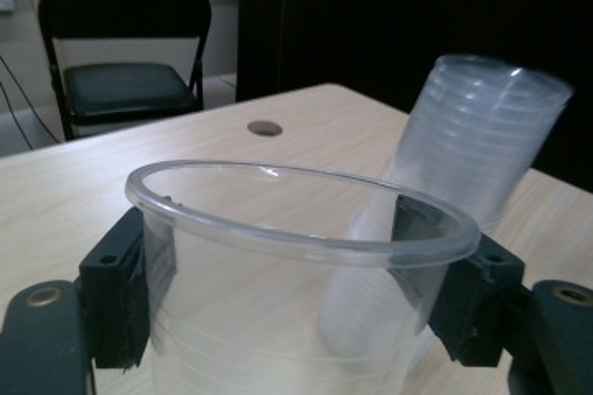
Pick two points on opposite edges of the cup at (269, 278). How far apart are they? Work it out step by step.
Real size ≈ 5.7 cm
Endpoints: (147, 278), (442, 278)
Size in pixels = 442 - 147 = 295 px
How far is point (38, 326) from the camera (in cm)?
5.7
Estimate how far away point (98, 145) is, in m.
0.42
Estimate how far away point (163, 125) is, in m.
0.47
